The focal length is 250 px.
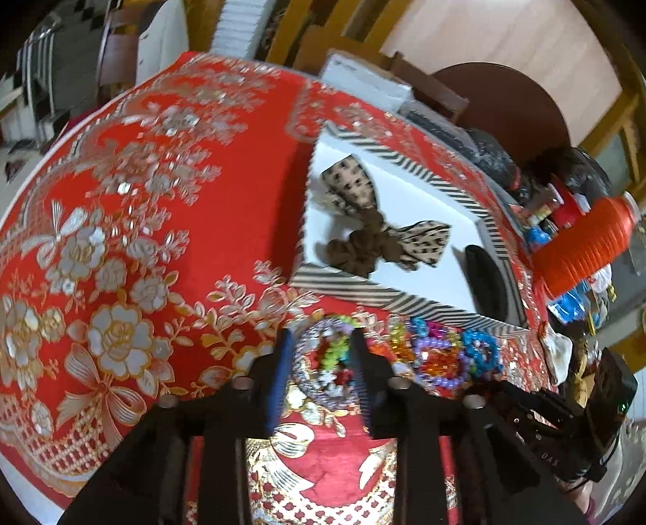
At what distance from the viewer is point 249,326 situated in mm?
161

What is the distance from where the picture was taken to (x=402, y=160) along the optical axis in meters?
0.33

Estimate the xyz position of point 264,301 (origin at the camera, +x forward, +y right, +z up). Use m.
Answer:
(0.175, -0.041, -0.027)

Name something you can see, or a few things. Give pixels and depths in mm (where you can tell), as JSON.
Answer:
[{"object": "striped tray", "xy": [343, 285], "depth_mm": 178}, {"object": "silver beaded bracelet", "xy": [318, 364]}]

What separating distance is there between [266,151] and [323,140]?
82mm

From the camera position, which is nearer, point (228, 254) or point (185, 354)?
point (185, 354)

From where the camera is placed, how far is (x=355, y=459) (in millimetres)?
134

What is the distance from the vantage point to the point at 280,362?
0.09 meters

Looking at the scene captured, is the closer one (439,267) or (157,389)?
(157,389)

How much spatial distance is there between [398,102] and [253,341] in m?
0.76

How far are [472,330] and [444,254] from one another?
0.346 ft

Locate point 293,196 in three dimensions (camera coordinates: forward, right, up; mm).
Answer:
(243, -29, 65)

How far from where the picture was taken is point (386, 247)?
0.698ft

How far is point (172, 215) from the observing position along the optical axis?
17.8cm

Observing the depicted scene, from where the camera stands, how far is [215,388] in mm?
130

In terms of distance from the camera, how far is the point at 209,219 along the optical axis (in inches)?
7.53

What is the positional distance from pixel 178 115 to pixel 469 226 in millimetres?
480

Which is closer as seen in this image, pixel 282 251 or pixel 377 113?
pixel 282 251
